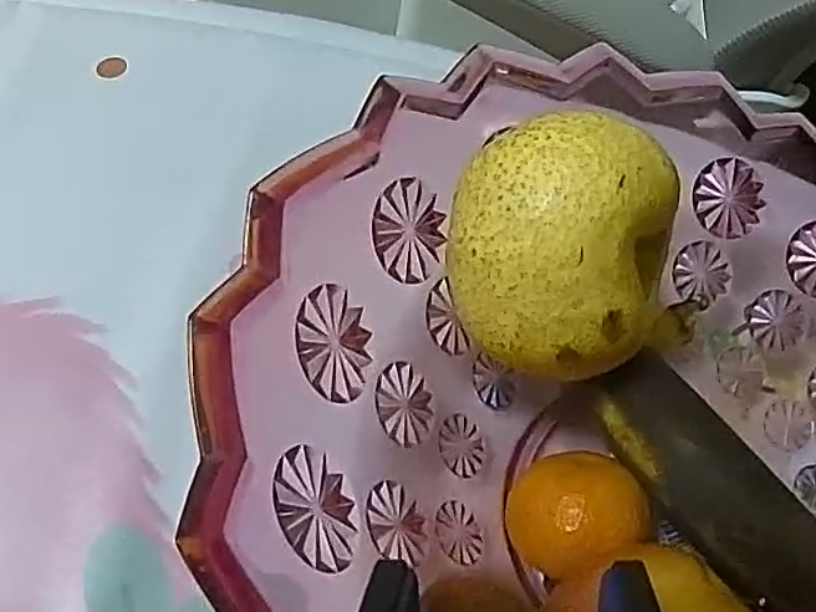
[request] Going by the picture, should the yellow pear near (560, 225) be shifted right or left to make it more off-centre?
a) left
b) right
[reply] b
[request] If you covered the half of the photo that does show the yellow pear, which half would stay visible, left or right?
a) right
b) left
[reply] b
